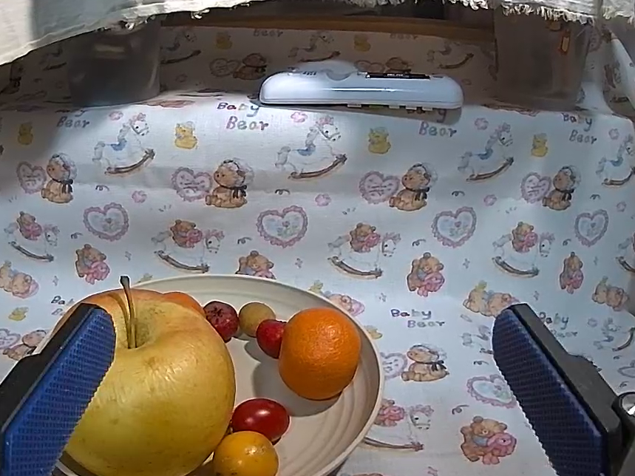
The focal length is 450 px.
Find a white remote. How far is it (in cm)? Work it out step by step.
Position in the image: (361, 89)
Edge pixels: (261, 81), (461, 88)
Size in the image = sqrt((461 - 261)**2 + (88 - 81)**2) = 200 px
Real size ~ 13.7 cm
Depth = focal length * real size / size in the image = 450 * 13.7 / 200 = 30.8 cm
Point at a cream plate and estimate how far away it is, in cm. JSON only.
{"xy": [365, 386], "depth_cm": 22.3}
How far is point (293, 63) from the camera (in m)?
0.40
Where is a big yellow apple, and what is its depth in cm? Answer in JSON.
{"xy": [157, 401], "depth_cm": 14.4}
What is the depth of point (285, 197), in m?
0.32
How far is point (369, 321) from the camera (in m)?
0.31
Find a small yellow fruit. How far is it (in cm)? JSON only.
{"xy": [245, 460], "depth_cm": 15.9}
